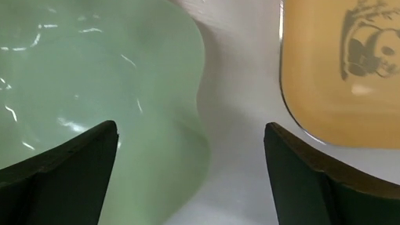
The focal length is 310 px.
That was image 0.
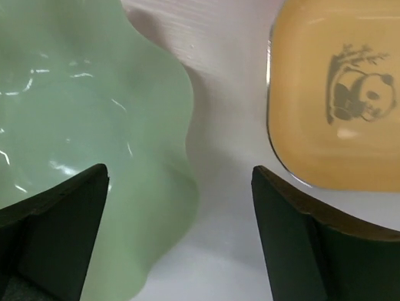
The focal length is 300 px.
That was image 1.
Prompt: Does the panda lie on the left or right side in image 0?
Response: right

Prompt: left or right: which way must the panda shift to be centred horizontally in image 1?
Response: left

